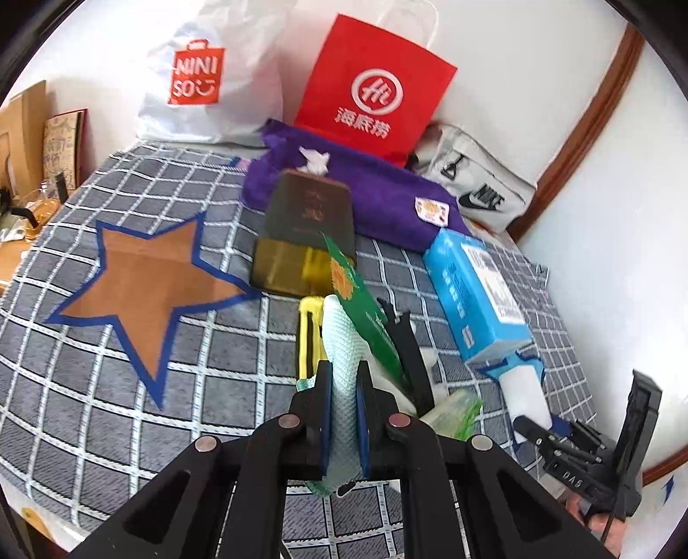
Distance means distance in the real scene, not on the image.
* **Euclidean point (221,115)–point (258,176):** 16 cm
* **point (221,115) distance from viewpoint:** 31 cm
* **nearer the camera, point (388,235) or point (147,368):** point (147,368)
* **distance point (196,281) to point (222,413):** 11 cm
